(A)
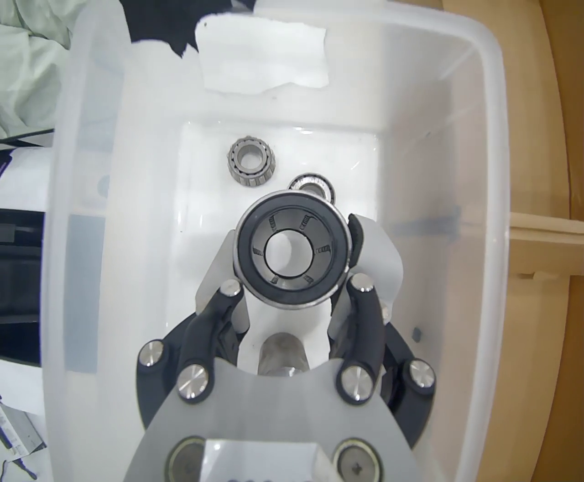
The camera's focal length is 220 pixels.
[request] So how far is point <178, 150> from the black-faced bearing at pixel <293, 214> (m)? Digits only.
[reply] 0.131
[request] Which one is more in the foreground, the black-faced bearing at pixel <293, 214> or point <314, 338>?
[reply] black-faced bearing at pixel <293, 214>
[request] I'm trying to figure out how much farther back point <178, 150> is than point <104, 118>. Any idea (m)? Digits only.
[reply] 0.077
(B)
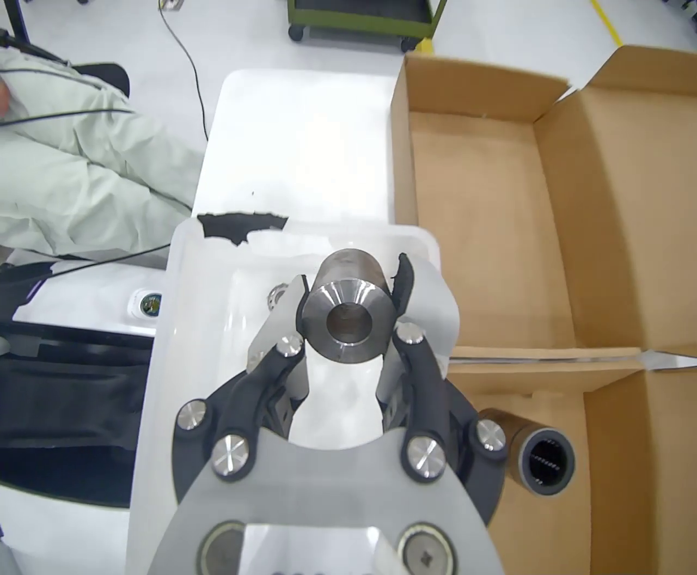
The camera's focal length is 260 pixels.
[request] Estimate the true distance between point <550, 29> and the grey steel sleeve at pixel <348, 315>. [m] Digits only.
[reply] 2.155
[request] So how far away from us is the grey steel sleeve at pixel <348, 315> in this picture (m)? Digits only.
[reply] 0.103
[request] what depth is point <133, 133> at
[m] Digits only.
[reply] 0.447
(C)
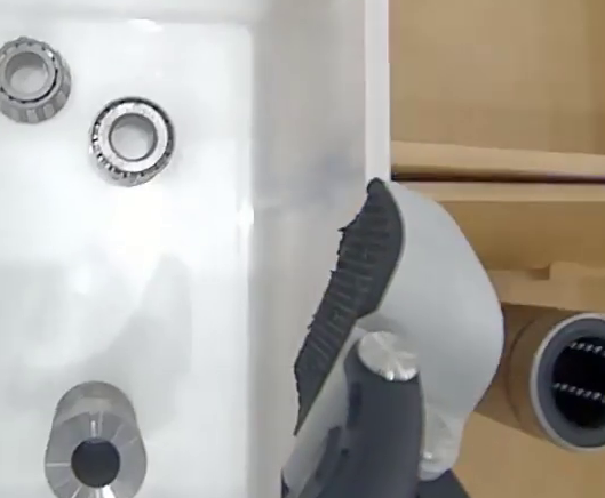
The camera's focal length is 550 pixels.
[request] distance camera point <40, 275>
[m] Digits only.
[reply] 0.228
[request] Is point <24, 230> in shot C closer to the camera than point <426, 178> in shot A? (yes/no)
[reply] no
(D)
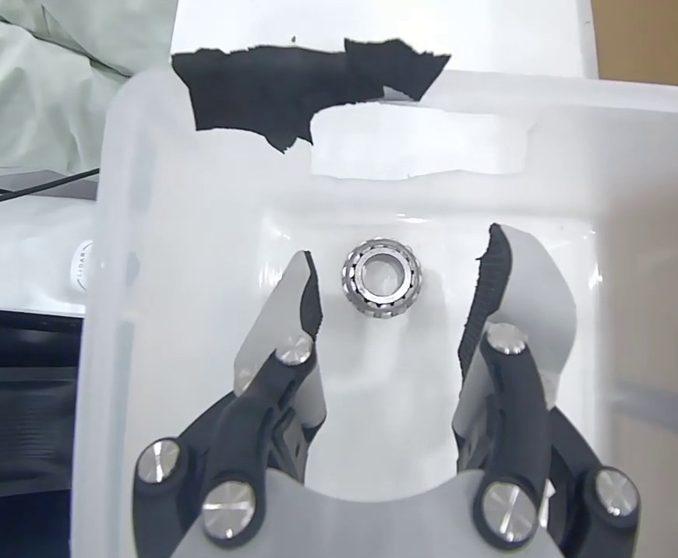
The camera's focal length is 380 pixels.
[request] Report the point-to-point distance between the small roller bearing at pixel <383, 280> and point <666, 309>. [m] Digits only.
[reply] 0.118
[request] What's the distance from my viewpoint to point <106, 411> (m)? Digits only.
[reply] 0.090
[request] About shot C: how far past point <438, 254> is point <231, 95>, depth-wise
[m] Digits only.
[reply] 0.158
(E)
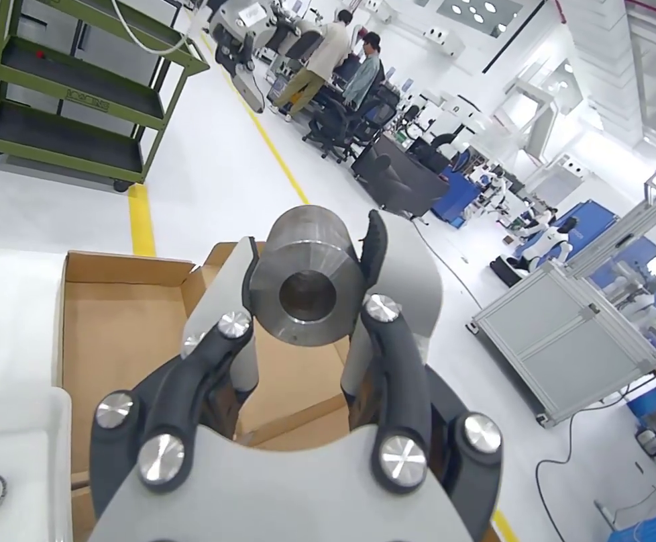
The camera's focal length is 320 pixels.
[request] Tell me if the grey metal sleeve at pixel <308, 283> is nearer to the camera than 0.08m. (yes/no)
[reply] no
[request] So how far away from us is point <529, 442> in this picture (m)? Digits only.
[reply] 2.127
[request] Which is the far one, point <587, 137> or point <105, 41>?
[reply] point <587, 137>
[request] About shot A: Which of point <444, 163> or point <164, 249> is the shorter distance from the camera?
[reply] point <444, 163>
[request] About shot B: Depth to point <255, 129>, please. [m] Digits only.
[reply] 0.325
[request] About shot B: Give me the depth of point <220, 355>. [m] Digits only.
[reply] 0.255
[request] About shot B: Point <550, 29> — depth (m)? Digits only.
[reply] 1.274
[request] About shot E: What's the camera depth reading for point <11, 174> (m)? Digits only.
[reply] 1.136
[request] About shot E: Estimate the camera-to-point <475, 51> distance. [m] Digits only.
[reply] 5.402
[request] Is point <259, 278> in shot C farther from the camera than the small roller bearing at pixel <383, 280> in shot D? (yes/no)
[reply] yes
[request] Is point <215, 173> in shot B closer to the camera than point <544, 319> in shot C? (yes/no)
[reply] no
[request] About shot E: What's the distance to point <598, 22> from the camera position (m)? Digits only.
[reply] 3.743
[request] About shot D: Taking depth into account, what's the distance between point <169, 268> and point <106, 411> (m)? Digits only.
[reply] 0.045
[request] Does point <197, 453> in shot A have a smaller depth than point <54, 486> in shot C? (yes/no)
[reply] yes
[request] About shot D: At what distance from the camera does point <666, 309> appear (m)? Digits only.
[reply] 0.129
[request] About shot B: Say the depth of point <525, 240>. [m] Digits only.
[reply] 0.292
